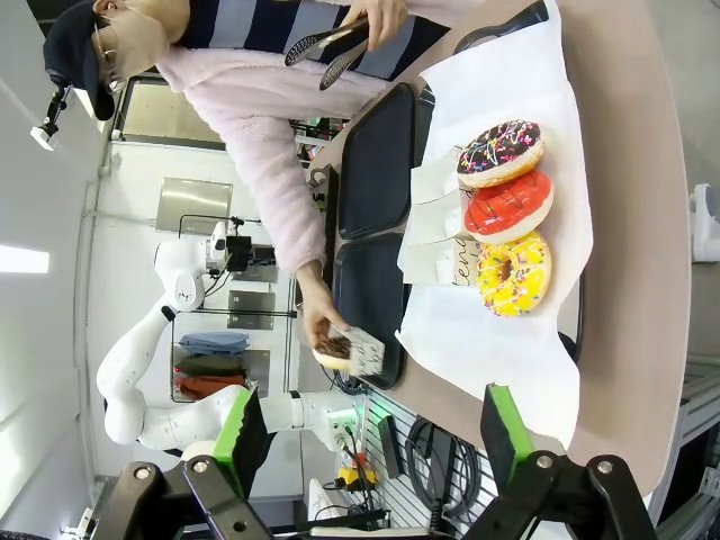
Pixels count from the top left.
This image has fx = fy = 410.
Between the spot at (591, 476) and the spot at (277, 376), the one lying at greater depth is the spot at (277, 376).
Depth comparison of the spot at (288, 226) and the spot at (20, 273): the farther is the spot at (20, 273).
Comparing the spot at (359, 118) and the spot at (590, 279), the smaller distance from the camera belongs to the spot at (590, 279).
The z-distance from the camera to the spot at (117, 146) is 354.2 cm.
The spot at (277, 376) lies at a distance from the spot at (591, 476) of about 470.7 cm.
